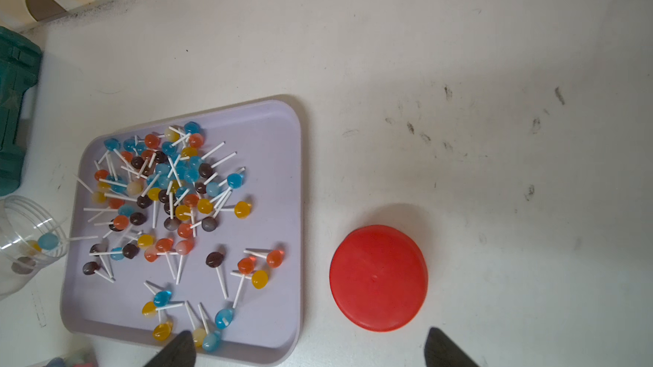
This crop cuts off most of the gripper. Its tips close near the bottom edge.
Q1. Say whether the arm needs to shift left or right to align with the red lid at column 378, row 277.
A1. right

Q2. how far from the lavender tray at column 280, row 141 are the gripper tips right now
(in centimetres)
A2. 18.5

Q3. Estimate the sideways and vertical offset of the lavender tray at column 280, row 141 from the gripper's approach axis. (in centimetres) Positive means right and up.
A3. -2.4, 3.0

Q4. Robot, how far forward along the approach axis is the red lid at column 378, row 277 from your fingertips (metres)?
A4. 0.070

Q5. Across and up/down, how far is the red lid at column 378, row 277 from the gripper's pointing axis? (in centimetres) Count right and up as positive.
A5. 5.1, -3.1

